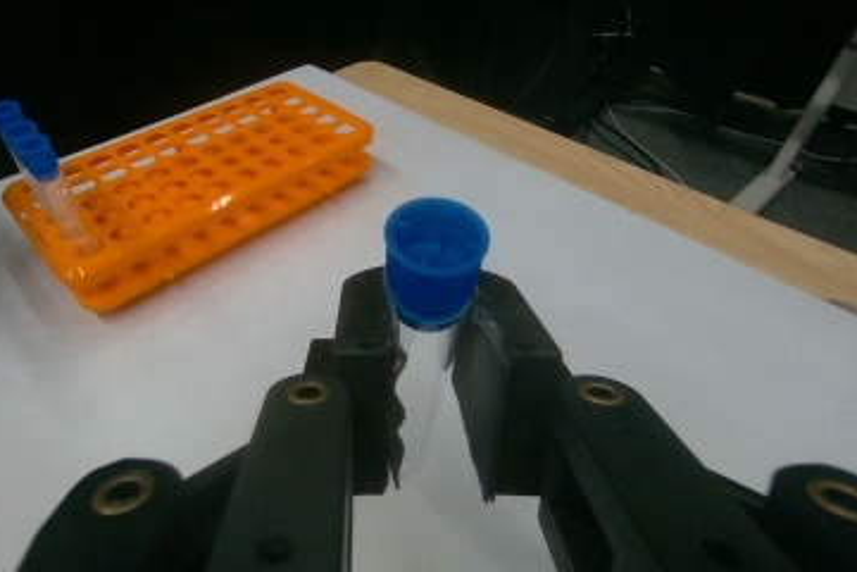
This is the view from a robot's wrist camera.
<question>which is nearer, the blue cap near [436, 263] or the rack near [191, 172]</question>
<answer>It's the blue cap.</answer>
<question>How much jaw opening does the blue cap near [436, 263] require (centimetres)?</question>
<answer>Roughly 1.4 centimetres.</answer>
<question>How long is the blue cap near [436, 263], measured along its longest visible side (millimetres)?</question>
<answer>Around 21 millimetres long.</answer>
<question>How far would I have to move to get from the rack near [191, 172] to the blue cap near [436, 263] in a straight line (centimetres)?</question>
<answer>Best guess: 32.0 centimetres.</answer>
